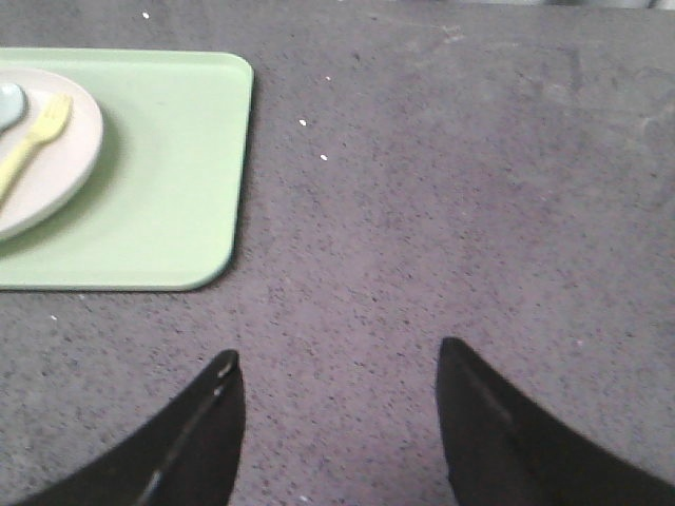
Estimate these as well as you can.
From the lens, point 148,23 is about 56.6 cm away.
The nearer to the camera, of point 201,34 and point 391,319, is point 391,319.
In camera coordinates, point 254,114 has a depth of 47.9 cm.
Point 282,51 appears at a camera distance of 54.1 cm.
